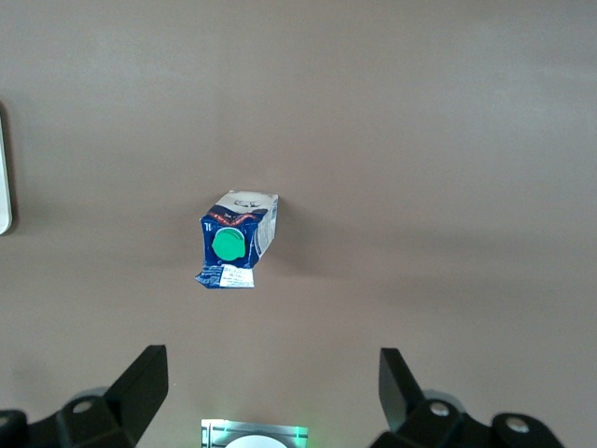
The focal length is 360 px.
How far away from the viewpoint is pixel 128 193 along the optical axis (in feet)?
1.83

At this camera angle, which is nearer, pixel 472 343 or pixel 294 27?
pixel 294 27

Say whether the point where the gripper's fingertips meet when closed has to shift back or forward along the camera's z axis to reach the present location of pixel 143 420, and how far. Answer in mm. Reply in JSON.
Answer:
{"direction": "back", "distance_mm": 36}

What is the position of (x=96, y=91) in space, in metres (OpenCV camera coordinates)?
(-0.298, -0.196, 0.522)

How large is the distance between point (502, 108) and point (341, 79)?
0.24 m

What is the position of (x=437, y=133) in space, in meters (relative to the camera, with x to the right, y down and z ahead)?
(0.200, -0.135, 0.529)

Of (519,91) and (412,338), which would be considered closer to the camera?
(519,91)

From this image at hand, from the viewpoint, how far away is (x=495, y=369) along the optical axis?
0.62 meters

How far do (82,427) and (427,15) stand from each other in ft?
1.88

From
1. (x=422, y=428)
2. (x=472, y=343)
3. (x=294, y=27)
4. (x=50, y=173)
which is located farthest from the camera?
(x=472, y=343)

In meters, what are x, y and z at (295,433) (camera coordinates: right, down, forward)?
(-0.010, 0.385, 0.663)

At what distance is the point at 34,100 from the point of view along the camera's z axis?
1.726 feet

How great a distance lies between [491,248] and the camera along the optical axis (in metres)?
0.57

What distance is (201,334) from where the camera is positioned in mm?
615

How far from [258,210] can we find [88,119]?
312 mm

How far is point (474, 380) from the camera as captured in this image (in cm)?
62.9

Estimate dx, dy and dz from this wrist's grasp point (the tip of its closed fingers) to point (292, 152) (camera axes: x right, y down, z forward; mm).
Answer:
(-2, -168, 375)

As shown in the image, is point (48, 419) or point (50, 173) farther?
point (50, 173)

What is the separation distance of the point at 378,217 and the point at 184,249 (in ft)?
1.02

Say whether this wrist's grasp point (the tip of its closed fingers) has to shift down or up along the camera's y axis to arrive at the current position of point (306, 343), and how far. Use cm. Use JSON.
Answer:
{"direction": "down", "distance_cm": 14.3}

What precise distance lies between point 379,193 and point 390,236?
71 millimetres

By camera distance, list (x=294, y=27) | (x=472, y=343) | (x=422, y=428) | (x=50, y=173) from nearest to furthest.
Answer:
1. (x=422, y=428)
2. (x=294, y=27)
3. (x=50, y=173)
4. (x=472, y=343)

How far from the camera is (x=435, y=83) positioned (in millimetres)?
513

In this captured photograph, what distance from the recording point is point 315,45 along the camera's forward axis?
50.3cm

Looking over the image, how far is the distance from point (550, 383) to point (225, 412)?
581 millimetres

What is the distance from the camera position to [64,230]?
1.881 ft

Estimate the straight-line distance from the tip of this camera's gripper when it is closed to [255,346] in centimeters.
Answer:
48.4
